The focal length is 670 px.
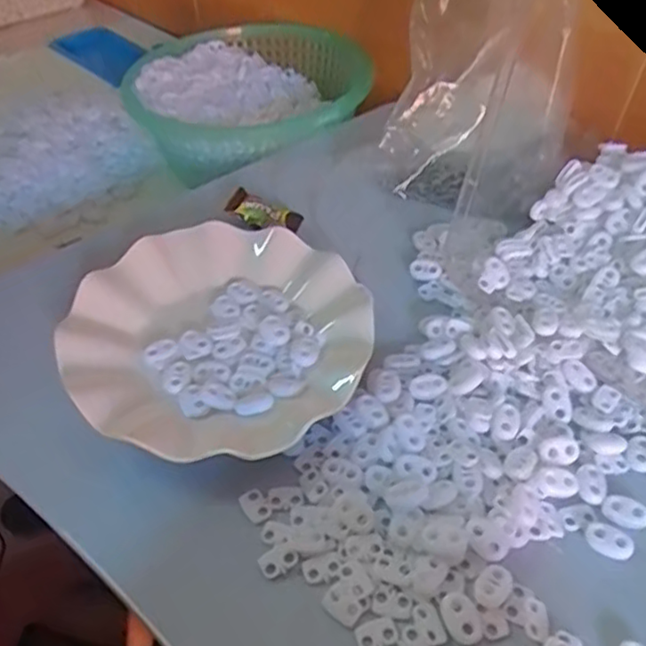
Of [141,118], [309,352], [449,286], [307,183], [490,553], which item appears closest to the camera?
[490,553]

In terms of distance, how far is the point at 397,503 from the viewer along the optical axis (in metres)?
0.34

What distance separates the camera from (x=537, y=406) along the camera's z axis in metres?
0.38

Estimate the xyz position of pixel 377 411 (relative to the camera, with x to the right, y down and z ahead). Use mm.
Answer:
(30, 49, 368)

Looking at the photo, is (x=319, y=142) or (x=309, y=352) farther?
(x=319, y=142)

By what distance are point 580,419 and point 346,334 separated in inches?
5.53

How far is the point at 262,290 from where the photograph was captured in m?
0.43

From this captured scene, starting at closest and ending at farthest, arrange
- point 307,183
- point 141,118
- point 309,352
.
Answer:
point 309,352 < point 307,183 < point 141,118

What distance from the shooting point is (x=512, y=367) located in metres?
0.39

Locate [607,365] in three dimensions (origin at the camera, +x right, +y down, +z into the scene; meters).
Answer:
(0.168, 0.025, 0.397)

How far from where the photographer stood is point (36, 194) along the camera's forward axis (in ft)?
2.10

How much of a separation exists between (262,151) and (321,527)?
1.154 ft

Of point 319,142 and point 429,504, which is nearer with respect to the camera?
point 429,504

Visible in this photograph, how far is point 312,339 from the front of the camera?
0.40 meters

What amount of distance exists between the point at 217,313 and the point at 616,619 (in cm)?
27.1

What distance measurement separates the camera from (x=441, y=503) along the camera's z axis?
13.13 inches

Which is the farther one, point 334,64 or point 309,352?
point 334,64

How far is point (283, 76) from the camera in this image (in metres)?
0.69

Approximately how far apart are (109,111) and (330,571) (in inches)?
22.63

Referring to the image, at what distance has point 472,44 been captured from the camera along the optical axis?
0.48 metres

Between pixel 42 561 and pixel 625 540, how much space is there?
923 millimetres

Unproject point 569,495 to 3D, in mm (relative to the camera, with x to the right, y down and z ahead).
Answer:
(126, 88, 341)

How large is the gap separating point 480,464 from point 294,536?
0.336 ft
